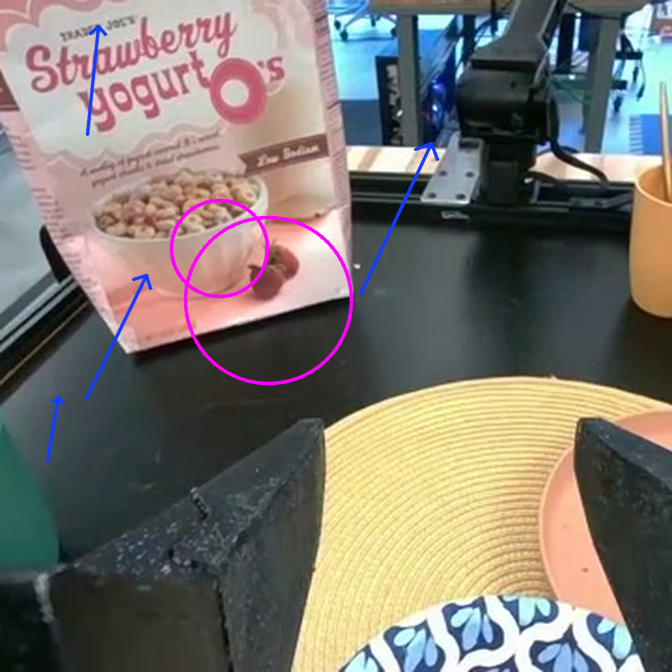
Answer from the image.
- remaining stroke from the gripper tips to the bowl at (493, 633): 106 mm
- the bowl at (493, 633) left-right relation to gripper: Right
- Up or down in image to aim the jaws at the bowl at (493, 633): Down
